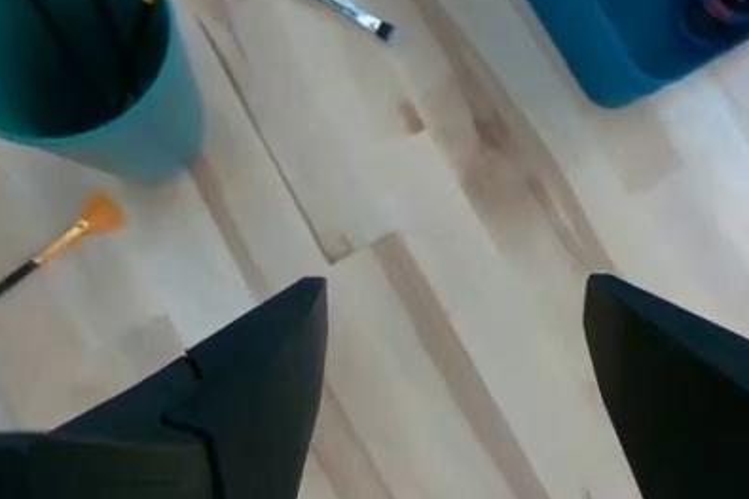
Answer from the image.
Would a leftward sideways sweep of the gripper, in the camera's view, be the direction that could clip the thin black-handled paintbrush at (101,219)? Yes
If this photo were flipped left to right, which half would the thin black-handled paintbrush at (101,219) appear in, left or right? Right
